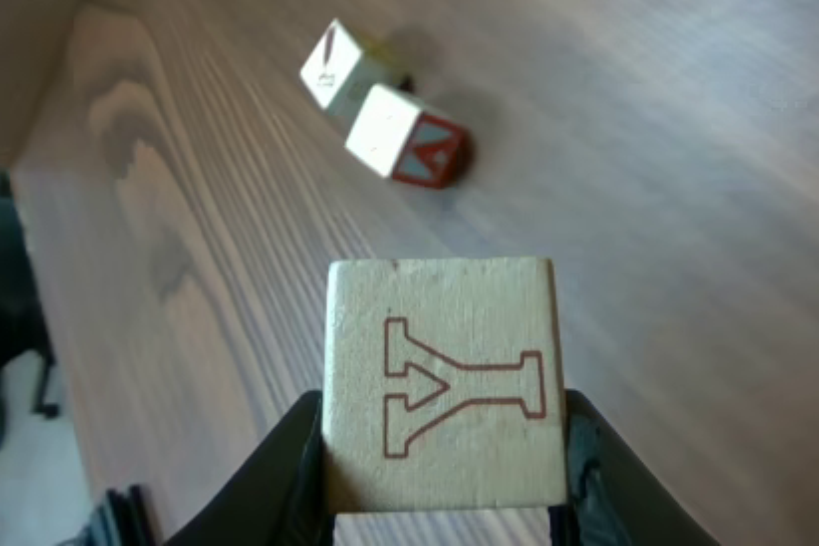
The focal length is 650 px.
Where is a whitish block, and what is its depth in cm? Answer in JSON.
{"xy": [445, 419], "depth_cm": 8.1}
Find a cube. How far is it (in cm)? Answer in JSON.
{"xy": [405, 140], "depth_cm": 24.3}
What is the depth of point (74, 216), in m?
0.514
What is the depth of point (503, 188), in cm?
24.7
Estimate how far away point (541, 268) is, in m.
0.090
